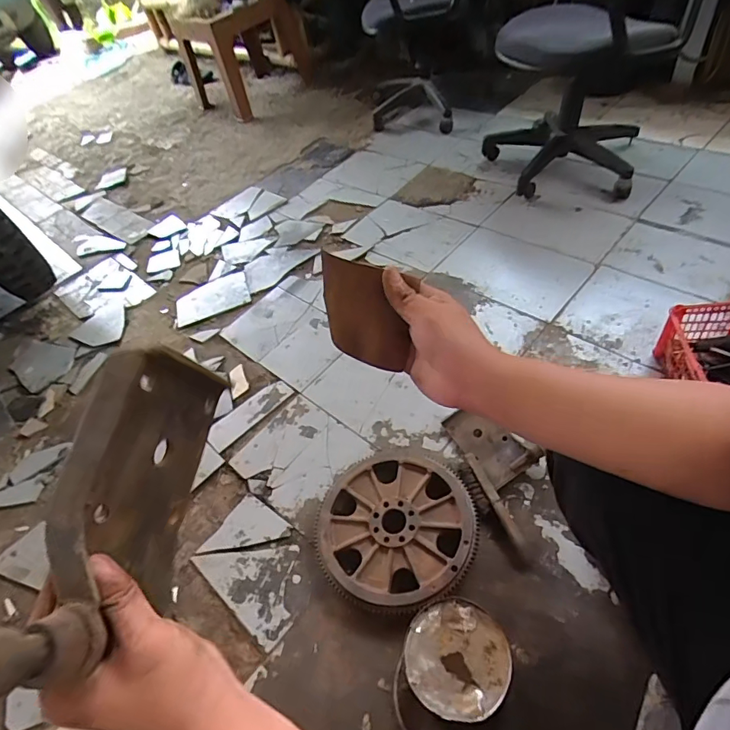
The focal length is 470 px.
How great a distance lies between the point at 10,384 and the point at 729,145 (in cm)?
199.5

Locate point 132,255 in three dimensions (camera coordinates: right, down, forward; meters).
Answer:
(-0.822, -0.388, 1.649)

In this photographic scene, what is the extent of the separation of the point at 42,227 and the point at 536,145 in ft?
5.958

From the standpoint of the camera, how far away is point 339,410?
1.141 m

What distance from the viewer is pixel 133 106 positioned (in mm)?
2384

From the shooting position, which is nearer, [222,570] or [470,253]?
[222,570]

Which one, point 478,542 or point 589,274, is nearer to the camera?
point 478,542

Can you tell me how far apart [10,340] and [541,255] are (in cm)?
160.4

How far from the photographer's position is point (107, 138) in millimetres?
2239

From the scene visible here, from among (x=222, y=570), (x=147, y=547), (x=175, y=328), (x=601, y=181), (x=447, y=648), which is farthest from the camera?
(x=175, y=328)

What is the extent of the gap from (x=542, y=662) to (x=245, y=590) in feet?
1.802

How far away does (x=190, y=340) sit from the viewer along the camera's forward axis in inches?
53.91

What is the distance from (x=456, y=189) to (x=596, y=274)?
1.847 ft

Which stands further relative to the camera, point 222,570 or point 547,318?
point 547,318

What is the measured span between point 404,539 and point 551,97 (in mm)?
1142

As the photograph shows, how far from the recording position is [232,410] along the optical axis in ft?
3.915

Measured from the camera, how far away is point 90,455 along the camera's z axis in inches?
11.74

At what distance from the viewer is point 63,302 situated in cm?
155.0

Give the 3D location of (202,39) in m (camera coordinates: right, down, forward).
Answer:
(-0.678, -1.355, 1.939)

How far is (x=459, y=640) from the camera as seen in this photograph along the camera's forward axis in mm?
680

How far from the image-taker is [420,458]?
0.962 m

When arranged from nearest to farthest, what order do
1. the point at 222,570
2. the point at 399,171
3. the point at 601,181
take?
the point at 222,570 → the point at 601,181 → the point at 399,171

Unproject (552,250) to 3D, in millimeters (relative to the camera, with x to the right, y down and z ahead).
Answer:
(485, -297, 1208)
